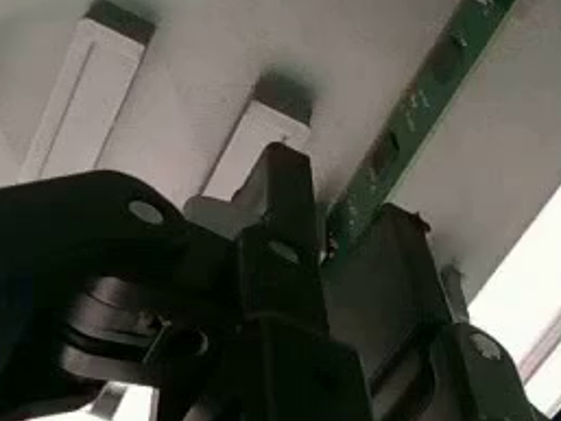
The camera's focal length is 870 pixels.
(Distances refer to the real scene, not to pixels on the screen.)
How far apart, point to point, are the spot at column 223, row 73 and the spot at column 79, row 105? Use a full sentence.
The segment joining the spot at column 223, row 73 and the spot at column 79, row 105 has a length of 3.9 centimetres.
Could you tell me how far apart the spot at column 94, row 92 and the spot at column 278, row 25 really are? Use a full sentence.
Between the spot at column 94, row 92 and the spot at column 278, row 25, the distance is 5.1 centimetres.
How far into the scene is the spot at column 223, row 73, counting from the camera? Use a full sentence.
In camera coordinates, the spot at column 223, row 73 has a depth of 23.3 centimetres.
Where along the depth axis is the spot at column 278, row 25, counting from the camera? Use a full sentence.
From the lens, the spot at column 278, row 25 is about 22.6 centimetres away.
If you measured from the camera, would the spot at column 94, row 92 or the spot at column 466, row 299 be closer? Use a full sentence.
Out of the spot at column 94, row 92 and the spot at column 466, row 299, closest to the camera is the spot at column 94, row 92.
Find the real distance, not the image one, between the spot at column 540, row 347 and the spot at column 398, row 62. Use a full sentence.
Measured in 3D, the distance from the spot at column 540, row 347 to the spot at column 398, row 62 is 11.3 centimetres.
